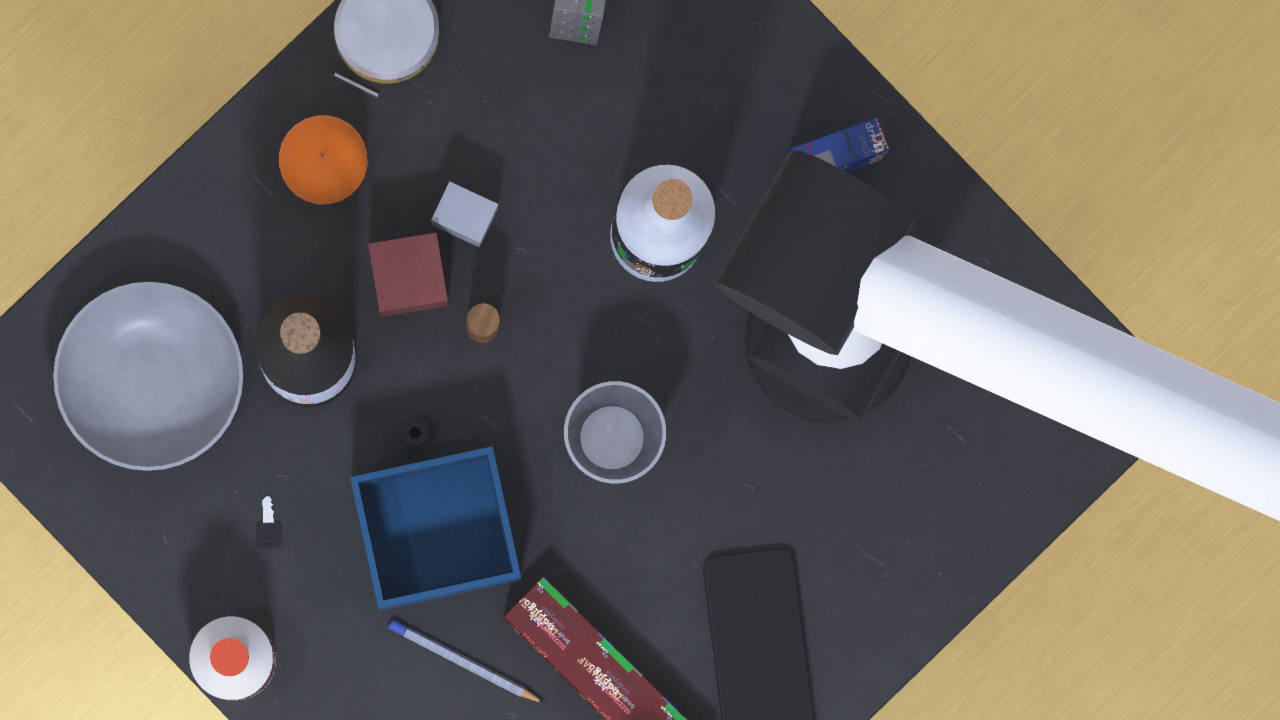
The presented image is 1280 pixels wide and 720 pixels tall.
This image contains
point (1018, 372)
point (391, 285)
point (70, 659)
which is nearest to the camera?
point (1018, 372)

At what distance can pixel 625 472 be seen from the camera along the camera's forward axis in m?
4.415

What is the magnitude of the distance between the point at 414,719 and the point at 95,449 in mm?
337

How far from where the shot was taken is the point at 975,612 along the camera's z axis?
4460 millimetres

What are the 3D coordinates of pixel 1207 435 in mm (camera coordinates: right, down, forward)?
(412, 55, 3992)

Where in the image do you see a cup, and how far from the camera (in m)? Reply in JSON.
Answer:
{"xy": [615, 432], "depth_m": 4.455}

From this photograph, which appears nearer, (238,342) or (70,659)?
(238,342)

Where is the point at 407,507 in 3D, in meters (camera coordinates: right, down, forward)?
(-0.188, 0.119, 4.446)

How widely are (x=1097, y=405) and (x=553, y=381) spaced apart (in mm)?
624

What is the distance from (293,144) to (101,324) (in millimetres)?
214

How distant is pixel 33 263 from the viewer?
5.345 meters

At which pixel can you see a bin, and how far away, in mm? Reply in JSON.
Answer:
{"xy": [435, 528], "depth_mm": 4445}

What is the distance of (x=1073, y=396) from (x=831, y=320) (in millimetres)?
190

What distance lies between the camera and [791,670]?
4.443m

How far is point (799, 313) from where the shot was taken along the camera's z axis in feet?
12.877

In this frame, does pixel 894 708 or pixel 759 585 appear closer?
pixel 759 585

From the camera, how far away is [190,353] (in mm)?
4446

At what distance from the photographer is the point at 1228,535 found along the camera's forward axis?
5370 millimetres

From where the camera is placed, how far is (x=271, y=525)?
4.440 metres
